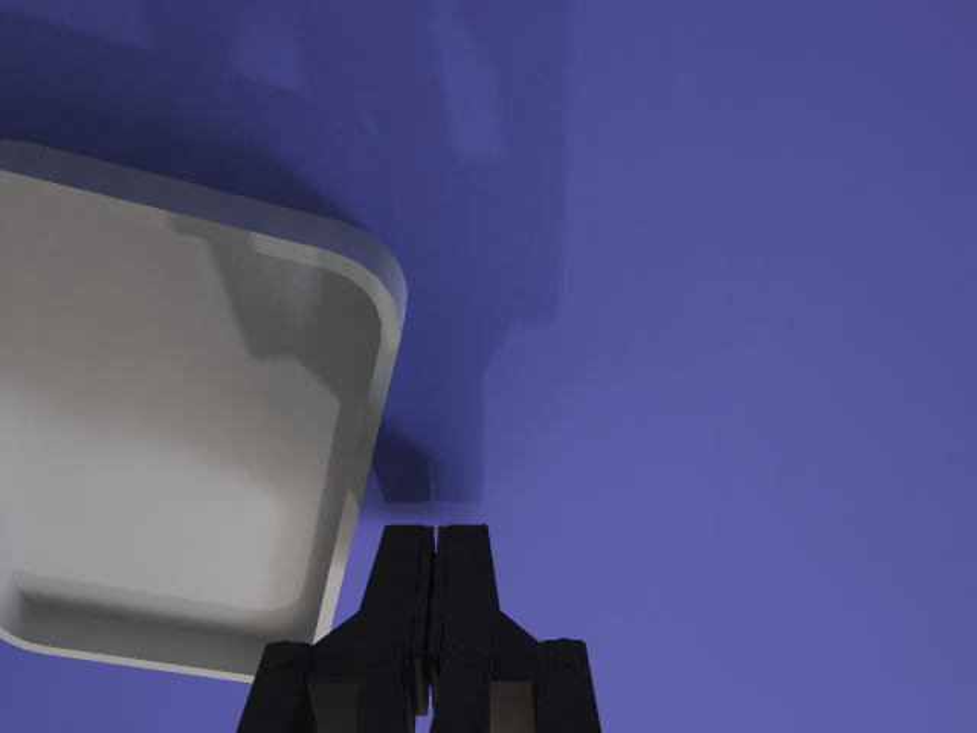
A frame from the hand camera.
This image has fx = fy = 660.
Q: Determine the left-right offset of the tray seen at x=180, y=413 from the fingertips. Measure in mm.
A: 47 mm to the left, approximately.
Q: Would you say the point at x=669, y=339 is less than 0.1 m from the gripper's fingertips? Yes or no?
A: yes
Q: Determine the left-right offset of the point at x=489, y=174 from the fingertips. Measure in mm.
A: 11 mm to the right, roughly.
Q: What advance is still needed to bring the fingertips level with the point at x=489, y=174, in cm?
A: It's 0.7 cm.
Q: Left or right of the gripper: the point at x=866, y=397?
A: Looks like right.
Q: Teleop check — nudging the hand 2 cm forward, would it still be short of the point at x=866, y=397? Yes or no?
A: no
